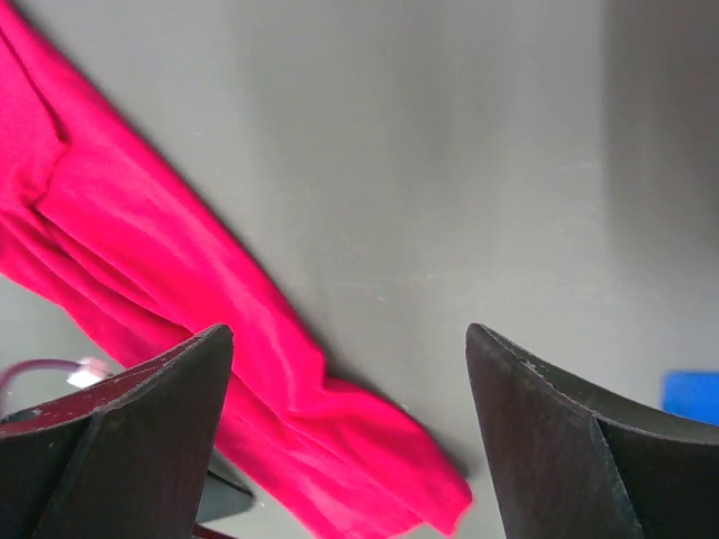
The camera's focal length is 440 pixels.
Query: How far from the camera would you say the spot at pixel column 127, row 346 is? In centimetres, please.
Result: 36.9cm
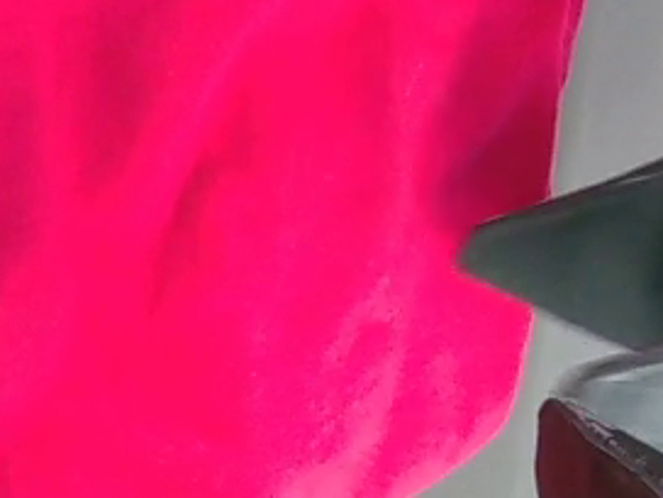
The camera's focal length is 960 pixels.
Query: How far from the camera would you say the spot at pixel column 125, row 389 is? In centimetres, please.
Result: 18.3cm
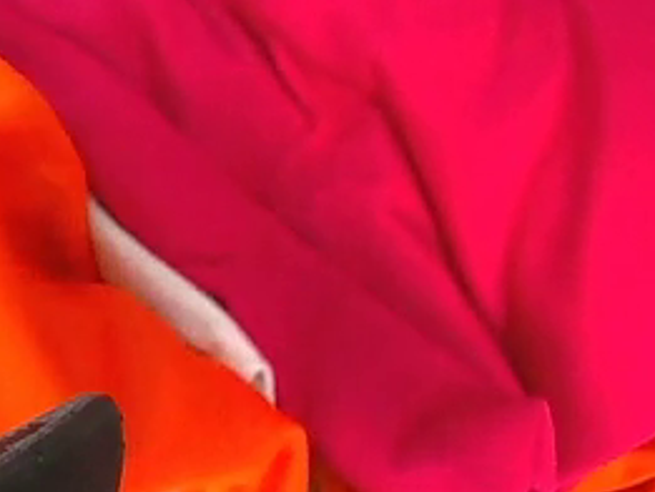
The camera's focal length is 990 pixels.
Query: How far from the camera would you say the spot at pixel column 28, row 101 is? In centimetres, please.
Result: 22.0cm
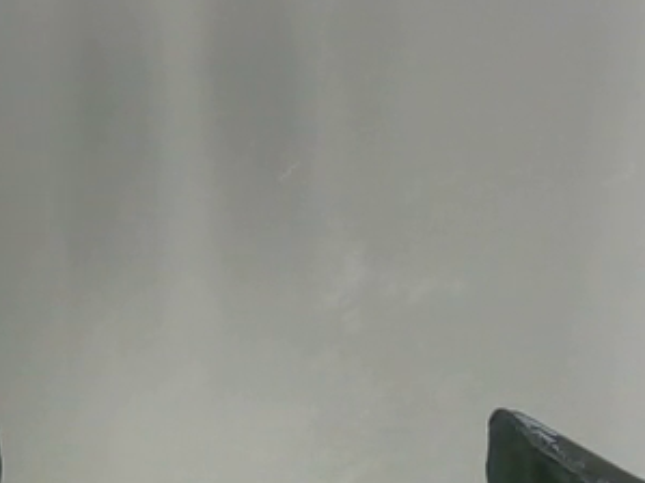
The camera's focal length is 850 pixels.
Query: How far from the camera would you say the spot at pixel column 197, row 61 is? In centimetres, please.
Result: 23.6cm
